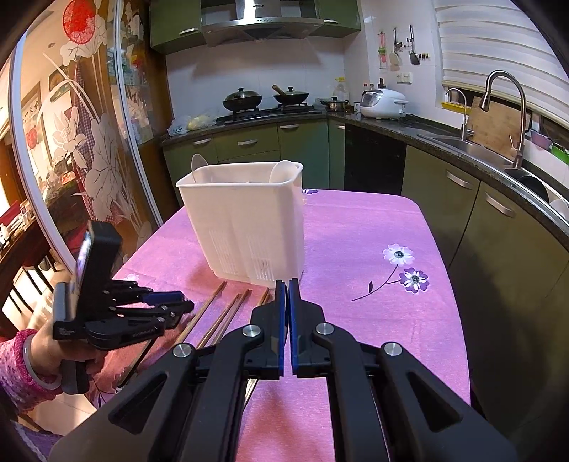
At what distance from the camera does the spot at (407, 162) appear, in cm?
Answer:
81.9 cm.
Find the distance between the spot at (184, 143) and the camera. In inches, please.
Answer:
54.1 in.
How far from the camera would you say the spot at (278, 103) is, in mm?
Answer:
1810 mm.
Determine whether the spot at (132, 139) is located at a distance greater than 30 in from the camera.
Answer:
Yes.
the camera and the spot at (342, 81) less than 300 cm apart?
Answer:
Yes.
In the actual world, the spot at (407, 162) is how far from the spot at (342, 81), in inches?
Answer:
60.6 in.
